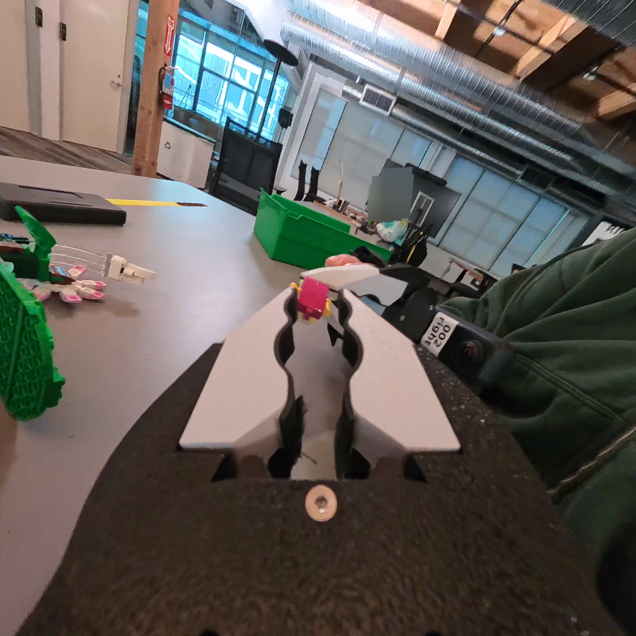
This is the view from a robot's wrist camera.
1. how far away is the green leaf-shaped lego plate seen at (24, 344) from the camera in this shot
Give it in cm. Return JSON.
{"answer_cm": 12.5}
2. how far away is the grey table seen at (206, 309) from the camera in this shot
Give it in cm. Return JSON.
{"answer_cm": 29.4}
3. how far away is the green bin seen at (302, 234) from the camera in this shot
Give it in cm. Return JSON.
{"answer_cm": 52.8}
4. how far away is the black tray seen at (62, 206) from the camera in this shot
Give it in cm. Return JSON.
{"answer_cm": 31.4}
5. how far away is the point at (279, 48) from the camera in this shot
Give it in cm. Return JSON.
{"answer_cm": 285.4}
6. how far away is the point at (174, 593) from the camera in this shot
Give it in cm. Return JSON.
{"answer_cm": 4.0}
